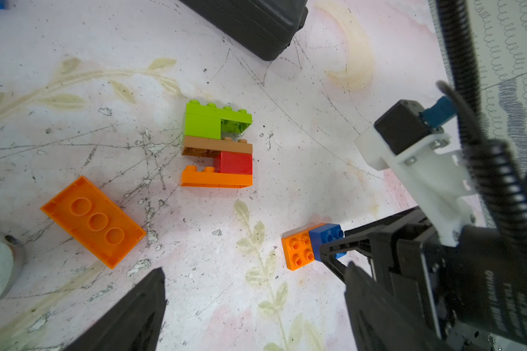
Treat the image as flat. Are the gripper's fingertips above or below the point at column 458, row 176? below
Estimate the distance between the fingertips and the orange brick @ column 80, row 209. 146mm
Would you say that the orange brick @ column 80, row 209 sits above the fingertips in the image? yes
